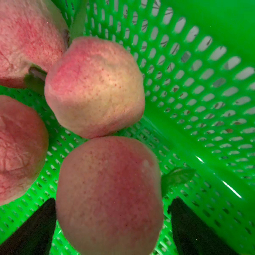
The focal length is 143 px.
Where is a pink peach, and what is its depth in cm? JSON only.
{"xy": [109, 194], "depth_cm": 6.9}
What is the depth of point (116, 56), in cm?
7.5
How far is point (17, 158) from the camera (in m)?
0.09
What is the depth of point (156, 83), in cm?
11.0
